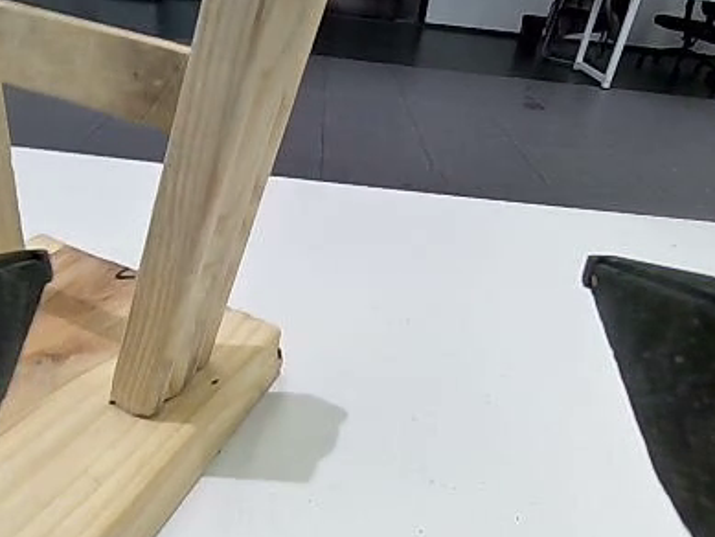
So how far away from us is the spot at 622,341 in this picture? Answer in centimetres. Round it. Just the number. 9
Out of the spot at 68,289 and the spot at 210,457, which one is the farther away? spot at 68,289
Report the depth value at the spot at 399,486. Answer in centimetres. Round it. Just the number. 21
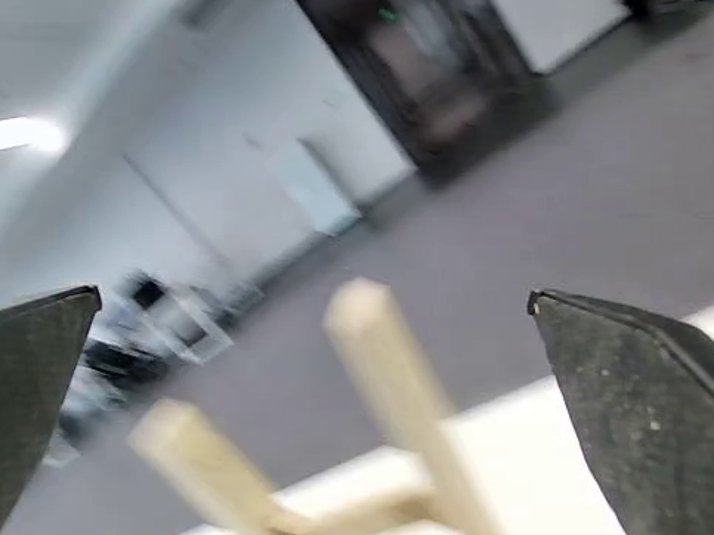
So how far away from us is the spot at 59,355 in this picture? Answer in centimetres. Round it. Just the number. 8
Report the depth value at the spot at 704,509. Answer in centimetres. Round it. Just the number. 7
